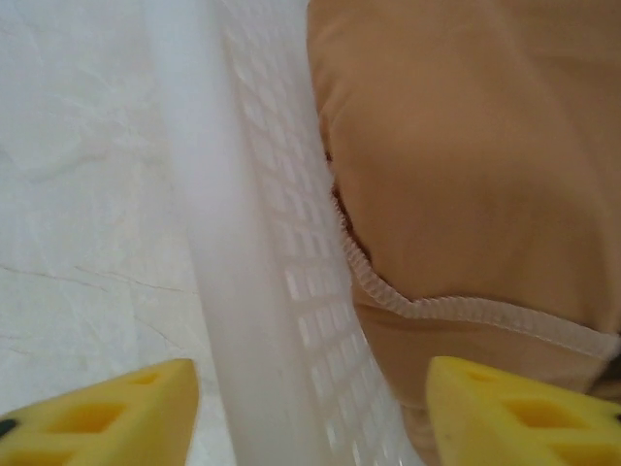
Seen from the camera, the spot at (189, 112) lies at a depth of 3.0 in.
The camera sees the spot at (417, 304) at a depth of 4.3 in.
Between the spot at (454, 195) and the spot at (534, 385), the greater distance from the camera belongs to the spot at (454, 195).
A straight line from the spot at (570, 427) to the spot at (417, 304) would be 1.9 in long.
